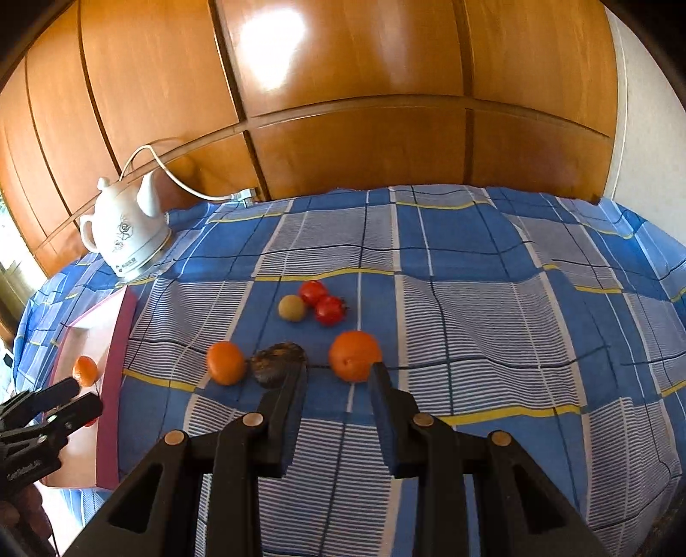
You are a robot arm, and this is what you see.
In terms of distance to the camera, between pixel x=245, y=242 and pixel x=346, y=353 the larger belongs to pixel x=245, y=242.
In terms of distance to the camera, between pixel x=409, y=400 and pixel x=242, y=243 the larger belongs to pixel x=242, y=243.
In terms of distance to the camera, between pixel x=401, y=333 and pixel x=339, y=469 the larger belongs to pixel x=401, y=333.
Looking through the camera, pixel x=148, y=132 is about 0.359m away.
